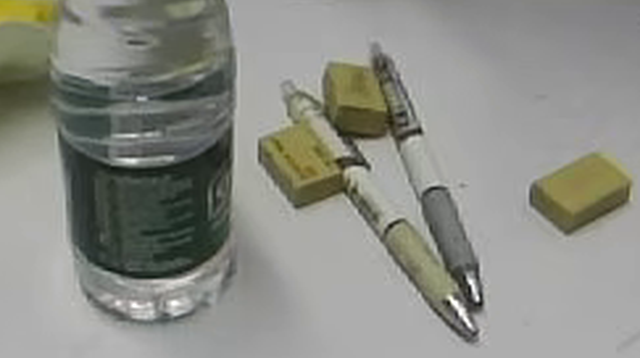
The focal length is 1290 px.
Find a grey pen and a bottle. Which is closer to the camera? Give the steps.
Grey pen: at (438, 206), depth ≈ 48.5 cm
Bottle: at (146, 61), depth ≈ 37.3 cm
Depths: 37.3 < 48.5
Closer: bottle
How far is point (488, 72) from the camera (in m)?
0.55
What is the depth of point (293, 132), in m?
0.51
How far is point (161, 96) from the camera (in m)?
0.38
